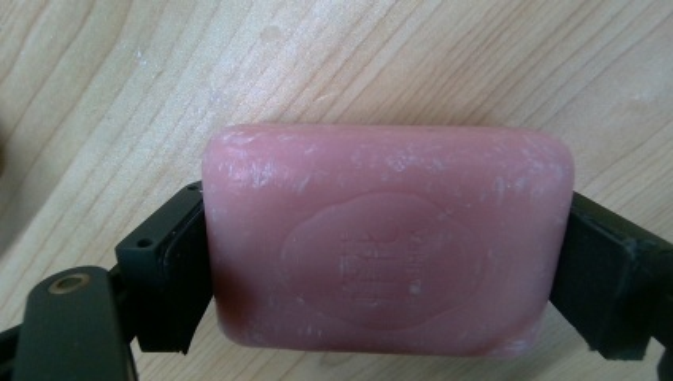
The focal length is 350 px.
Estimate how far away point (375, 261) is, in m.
0.065
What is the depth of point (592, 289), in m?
0.061
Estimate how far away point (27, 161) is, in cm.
10.2
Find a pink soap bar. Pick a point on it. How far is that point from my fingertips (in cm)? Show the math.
Where the fingertips would meet: at (367, 196), depth ≈ 11.2 cm
Pink soap bar: at (386, 227), depth ≈ 6.2 cm
Forward = object depth - fingertip depth = 6.2 - 11.2 = -5.0 cm
Right of the fingertips ≈ -0.1 cm
Down from the fingertips ≈ 0.5 cm
Total distance = √(forward² + right² + down²) = √((-5.0)² + (-0.1)² + 0.5²) = 5.0 cm
